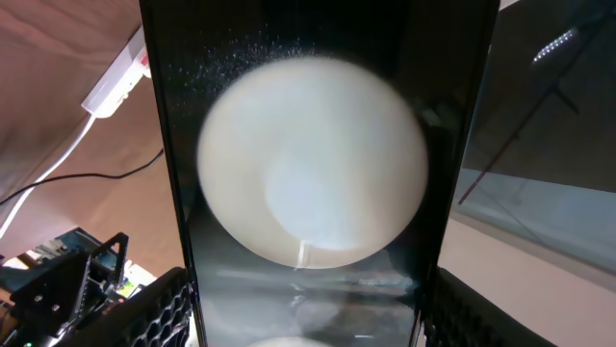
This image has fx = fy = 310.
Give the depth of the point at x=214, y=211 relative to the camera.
The depth is 82mm.

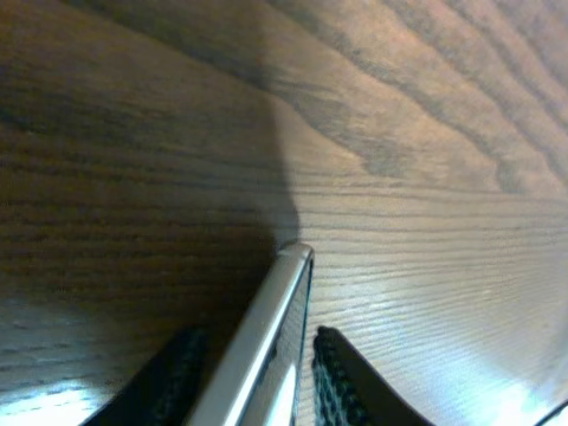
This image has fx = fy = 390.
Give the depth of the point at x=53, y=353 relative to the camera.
The depth is 73mm.

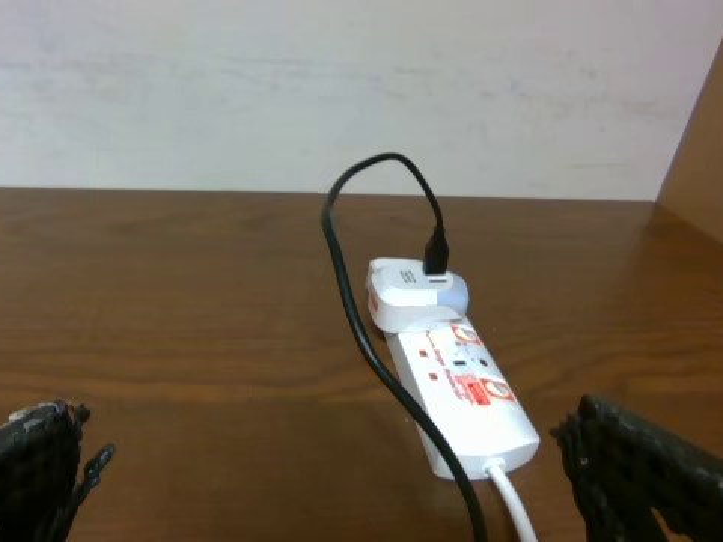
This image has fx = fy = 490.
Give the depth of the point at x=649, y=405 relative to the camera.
The depth is 353mm.

